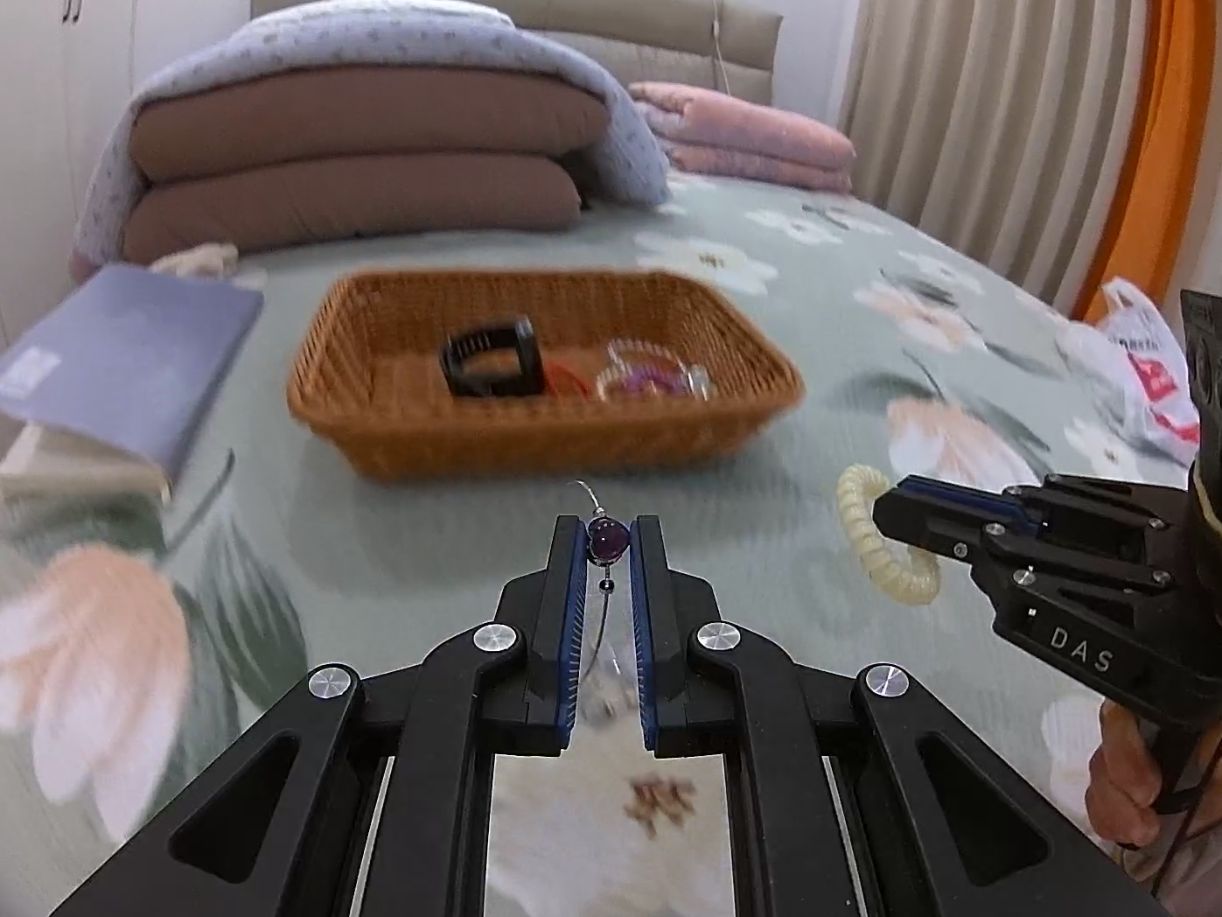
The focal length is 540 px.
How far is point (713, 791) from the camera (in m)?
0.165
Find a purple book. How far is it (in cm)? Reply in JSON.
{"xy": [149, 367], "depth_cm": 27.5}
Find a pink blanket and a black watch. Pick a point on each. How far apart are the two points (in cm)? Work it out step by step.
Pink blanket: pixel (683, 114), depth ≈ 122.6 cm
Black watch: pixel (527, 382), depth ≈ 30.0 cm
Difference across the image ≈ 72.8 cm
Depth difference = 122.6 - 30.0 = 92.6 cm
Straight-line distance = √(difference across the image² + depth difference²) = √(72.8² + 92.6²) = 117.8 cm
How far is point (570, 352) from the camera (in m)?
0.406
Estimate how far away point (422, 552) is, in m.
0.244
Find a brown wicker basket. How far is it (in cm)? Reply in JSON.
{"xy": [367, 387], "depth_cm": 32.9}
